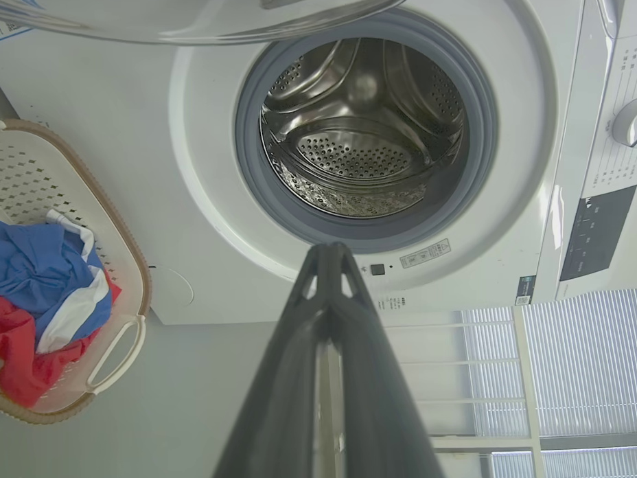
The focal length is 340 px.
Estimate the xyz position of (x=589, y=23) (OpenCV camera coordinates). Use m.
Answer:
(0.284, -0.227, 0.314)

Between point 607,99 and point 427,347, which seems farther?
point 427,347

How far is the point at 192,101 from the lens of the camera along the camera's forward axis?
17.35 inches

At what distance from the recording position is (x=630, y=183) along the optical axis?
0.41 meters

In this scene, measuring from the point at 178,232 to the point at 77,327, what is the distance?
0.20 meters

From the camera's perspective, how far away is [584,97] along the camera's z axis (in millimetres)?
356

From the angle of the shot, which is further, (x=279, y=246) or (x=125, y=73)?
(x=279, y=246)

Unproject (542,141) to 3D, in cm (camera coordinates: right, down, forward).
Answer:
(27.9, -12.2, 39.3)

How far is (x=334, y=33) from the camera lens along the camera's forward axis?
1.217 ft

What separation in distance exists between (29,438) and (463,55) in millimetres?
758

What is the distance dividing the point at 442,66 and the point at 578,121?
17.8cm

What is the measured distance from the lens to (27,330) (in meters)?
0.37

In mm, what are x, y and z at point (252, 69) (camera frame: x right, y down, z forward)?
(-80, -207, 410)

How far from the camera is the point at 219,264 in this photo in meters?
0.58

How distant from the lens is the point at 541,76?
355 mm

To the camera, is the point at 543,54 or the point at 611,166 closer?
the point at 543,54

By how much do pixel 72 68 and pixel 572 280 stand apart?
0.77 m

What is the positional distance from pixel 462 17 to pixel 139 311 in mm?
565

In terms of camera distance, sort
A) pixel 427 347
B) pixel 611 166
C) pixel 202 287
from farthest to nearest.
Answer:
pixel 427 347
pixel 202 287
pixel 611 166

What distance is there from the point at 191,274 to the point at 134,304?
0.11m

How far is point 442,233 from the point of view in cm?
50.1

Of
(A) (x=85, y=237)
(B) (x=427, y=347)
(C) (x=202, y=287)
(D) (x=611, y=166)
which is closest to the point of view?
(D) (x=611, y=166)

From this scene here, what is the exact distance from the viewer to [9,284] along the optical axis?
0.38m
